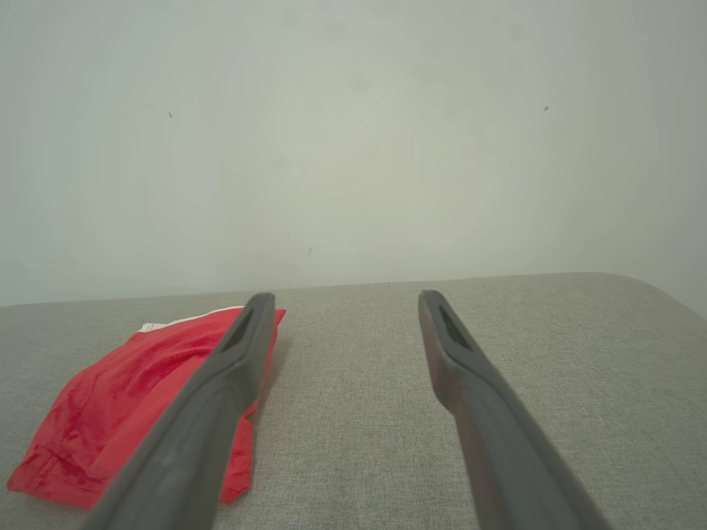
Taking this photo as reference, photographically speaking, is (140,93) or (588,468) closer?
(588,468)

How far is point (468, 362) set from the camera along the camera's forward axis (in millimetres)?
82

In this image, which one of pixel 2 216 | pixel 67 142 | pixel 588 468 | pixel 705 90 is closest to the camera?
pixel 588 468

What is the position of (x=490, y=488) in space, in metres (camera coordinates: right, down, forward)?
(0.024, 0.040, 0.060)

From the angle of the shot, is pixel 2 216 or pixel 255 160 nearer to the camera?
pixel 255 160

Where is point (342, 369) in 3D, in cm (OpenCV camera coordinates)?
(-0.9, 9.3, 31.4)

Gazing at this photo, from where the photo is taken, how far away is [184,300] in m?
0.499

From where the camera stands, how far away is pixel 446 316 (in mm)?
98

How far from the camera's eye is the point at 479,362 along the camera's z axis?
82 millimetres

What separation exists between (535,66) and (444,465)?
55.3 cm

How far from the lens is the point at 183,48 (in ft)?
1.832

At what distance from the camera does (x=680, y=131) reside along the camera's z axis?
21.03 inches

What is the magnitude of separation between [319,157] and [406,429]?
459 millimetres

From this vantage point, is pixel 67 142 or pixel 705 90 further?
pixel 67 142

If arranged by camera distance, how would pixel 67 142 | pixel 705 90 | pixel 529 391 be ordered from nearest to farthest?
pixel 529 391, pixel 705 90, pixel 67 142

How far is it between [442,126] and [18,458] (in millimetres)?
611

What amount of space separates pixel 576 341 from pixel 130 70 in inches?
27.91

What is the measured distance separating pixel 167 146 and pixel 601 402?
671mm

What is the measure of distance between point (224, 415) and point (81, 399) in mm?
265

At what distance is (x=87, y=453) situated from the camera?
22.5cm

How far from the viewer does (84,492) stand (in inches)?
8.22

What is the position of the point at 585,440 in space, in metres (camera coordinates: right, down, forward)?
(0.155, 0.117, 0.225)

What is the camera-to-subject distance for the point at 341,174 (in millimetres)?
599
